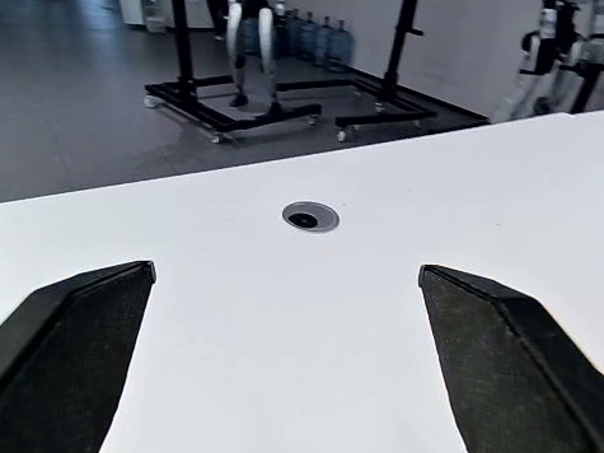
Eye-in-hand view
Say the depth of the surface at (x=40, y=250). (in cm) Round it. 31
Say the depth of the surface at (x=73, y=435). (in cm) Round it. 6
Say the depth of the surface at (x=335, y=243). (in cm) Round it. 36
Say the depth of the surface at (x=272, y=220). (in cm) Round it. 38
